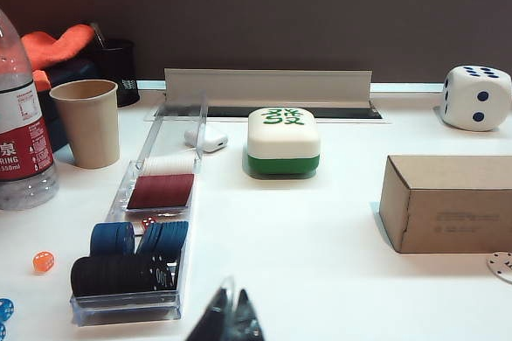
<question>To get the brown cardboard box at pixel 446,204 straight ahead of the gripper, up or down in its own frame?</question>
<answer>It's down in the gripper's frame.</answer>
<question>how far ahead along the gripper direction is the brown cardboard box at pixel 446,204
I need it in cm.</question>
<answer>20.8 cm.</answer>
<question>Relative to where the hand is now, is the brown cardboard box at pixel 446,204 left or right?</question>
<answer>I'd say right.</answer>
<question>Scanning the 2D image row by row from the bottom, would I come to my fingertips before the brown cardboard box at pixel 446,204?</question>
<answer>Yes.</answer>
